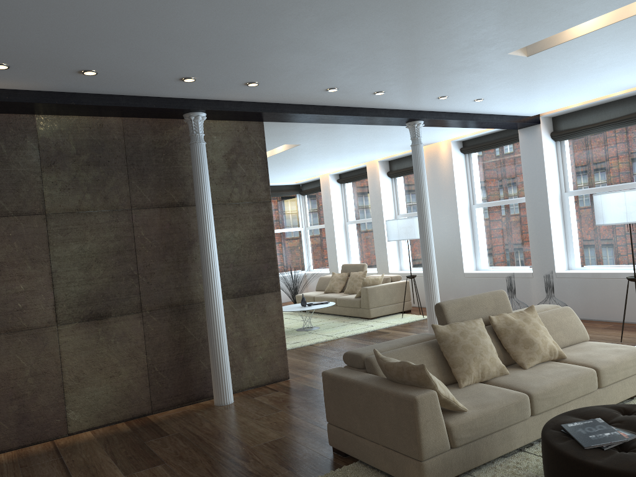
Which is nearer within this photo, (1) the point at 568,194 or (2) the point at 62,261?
(2) the point at 62,261

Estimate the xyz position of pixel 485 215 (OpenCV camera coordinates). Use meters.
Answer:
(2.91, -0.39, 9.59)

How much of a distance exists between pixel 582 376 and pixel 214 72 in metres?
3.70

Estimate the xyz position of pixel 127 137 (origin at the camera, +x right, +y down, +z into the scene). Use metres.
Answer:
(-1.85, -0.98, 5.36)

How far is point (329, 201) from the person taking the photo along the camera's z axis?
13023 mm

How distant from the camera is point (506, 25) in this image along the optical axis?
4159 millimetres

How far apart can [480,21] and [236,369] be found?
405 cm

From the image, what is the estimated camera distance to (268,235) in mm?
6123

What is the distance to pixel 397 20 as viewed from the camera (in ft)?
12.6

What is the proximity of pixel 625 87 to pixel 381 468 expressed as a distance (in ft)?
18.9

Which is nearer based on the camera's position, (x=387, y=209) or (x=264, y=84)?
(x=264, y=84)

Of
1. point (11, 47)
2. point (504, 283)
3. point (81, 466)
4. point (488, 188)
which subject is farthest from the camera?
point (488, 188)

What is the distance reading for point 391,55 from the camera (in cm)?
459

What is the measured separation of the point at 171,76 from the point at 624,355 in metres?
4.29

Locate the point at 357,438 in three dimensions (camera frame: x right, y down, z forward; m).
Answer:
(0.26, 1.33, 3.65)

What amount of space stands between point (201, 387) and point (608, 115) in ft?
21.0

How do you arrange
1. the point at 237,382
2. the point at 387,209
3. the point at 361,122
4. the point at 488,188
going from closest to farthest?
the point at 237,382 < the point at 361,122 < the point at 488,188 < the point at 387,209

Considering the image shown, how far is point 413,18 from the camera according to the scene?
3837 mm

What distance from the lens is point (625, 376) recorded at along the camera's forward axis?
168 inches

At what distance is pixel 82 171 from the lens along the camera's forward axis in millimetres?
5124

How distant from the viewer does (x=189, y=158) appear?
18.6ft

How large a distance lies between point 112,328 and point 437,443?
10.9 ft

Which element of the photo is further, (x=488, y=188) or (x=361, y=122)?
(x=488, y=188)
